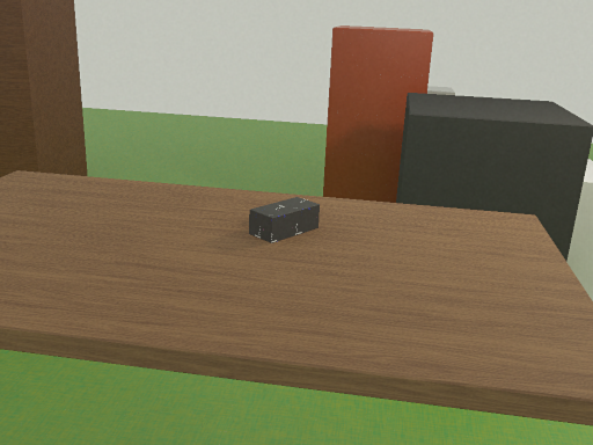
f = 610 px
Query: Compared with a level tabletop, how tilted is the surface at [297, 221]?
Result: ~90°
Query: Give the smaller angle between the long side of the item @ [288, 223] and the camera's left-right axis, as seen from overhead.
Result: ~46°
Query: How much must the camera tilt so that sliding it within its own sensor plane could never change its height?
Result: ~70°
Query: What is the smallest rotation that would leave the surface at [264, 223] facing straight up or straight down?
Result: ~89°
